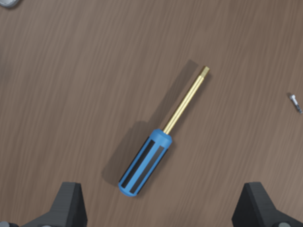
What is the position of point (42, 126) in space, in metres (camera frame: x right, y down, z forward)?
(-0.097, 0.011, 0.238)

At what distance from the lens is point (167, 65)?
23.9 centimetres

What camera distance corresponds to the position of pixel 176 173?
0.245 meters

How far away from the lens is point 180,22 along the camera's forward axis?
9.36 inches

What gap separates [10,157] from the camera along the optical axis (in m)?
0.238

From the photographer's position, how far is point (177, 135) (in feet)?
0.797

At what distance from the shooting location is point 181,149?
0.799ft

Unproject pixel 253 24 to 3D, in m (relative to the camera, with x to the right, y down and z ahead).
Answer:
(0.094, -0.083, 0.240)

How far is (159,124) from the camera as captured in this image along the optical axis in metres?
0.242

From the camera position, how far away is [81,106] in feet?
0.782

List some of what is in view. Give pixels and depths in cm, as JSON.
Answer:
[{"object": "bolt", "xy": [295, 103], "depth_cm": 24.2}, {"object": "screwdriver", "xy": [156, 145], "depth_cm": 22.4}]
